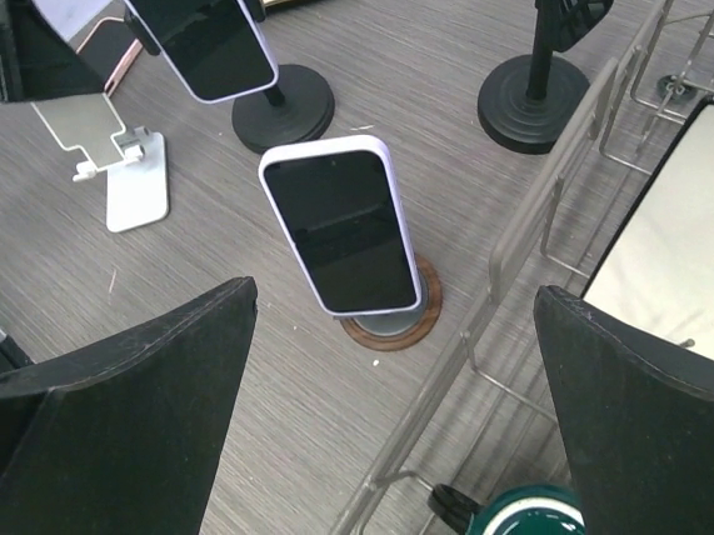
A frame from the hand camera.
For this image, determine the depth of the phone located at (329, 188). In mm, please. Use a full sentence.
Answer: The camera is separated from the phone located at (329, 188) by 279 mm.
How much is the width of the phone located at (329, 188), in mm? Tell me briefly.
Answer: For the phone located at (329, 188), the width is 74 mm.
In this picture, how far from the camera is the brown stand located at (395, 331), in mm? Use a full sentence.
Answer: The distance between the lens and the brown stand located at (395, 331) is 409 mm.
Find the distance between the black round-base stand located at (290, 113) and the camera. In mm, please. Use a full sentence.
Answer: The camera is separated from the black round-base stand located at (290, 113) by 506 mm.
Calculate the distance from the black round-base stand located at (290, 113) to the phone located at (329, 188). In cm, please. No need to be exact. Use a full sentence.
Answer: The black round-base stand located at (290, 113) and the phone located at (329, 188) sit about 26 cm from each other.
